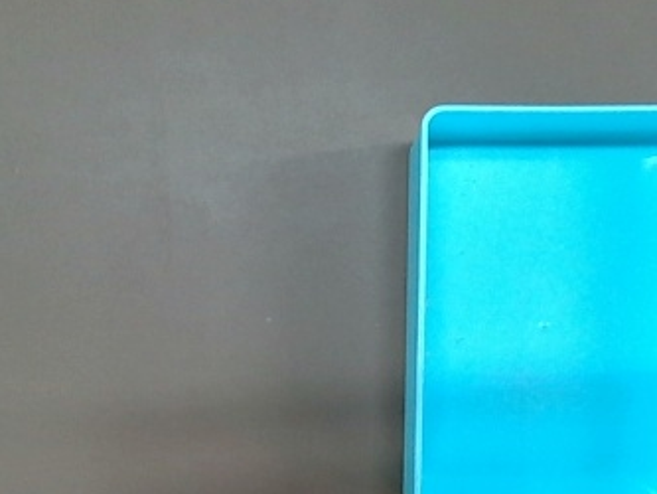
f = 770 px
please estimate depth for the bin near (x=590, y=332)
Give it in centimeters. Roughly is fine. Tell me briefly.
Looking through the camera, the bin near (x=590, y=332) is about 64 centimeters away.

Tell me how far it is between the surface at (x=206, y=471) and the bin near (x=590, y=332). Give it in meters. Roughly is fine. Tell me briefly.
Measured in 3D, the distance from the surface at (x=206, y=471) to the bin near (x=590, y=332) is 0.34 meters.

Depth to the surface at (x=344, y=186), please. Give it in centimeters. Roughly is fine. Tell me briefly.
Measured from the camera, the surface at (x=344, y=186) is 63 centimeters away.

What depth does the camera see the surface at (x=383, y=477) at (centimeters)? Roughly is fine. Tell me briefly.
The distance between the lens and the surface at (x=383, y=477) is 63 centimeters.

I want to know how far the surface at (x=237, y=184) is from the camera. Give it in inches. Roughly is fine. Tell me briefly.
The estimated depth of the surface at (x=237, y=184) from the camera is 24 inches.

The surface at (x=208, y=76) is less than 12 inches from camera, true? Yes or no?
No

